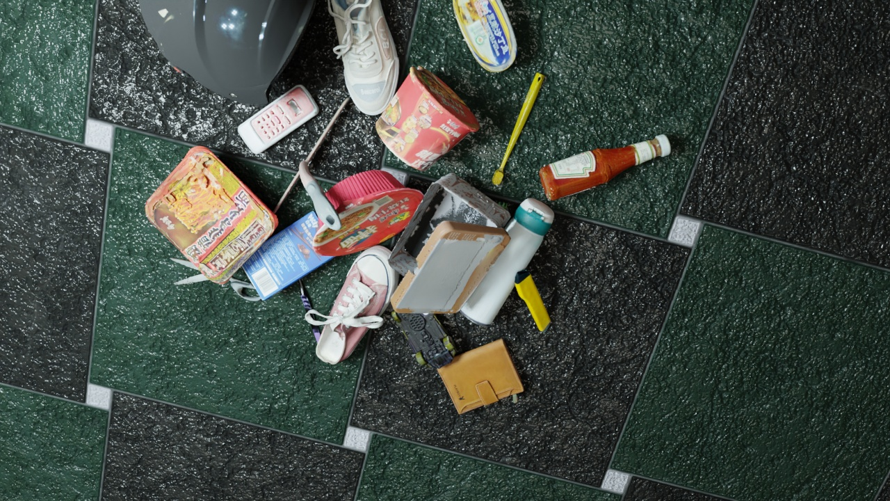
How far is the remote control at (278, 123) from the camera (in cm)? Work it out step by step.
Edges: (244, 142), (311, 96)
True size across the line of sight ≈ 13.4 cm
Size in the image = √((311 - 244)² + (142 - 96)²) = 81 px
Focal length ≈ 640 px
Distance = focal length · true size / size in the image = 640 · 13.4 / 81 = 105.9 cm
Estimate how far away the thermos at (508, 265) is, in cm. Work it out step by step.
Edges: (542, 203), (474, 322)
True size across the line of sight ≈ 23.0 cm
Size in the image = √((542 - 474)² + (322 - 203)²) = 137 px
Distance = focal length · true size / size in the image = 640 · 23.0 / 137 = 107.4 cm
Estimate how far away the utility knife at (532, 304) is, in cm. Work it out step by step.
Edges: (519, 272), (545, 331)
True size across the line of sight ≈ 11.0 cm
Size in the image = √((545 - 519)² + (331 - 272)²) = 64 px
Distance = focal length · true size / size in the image = 640 · 11.0 / 64 = 110.0 cm
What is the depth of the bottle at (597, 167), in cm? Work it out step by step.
Edges: (541, 185), (670, 142)
True size across the line of sight ≈ 21.6 cm
Size in the image = √((670 - 541)² + (185 - 142)²) = 136 px
Distance = focal length · true size / size in the image = 640 · 21.6 / 136 = 101.6 cm
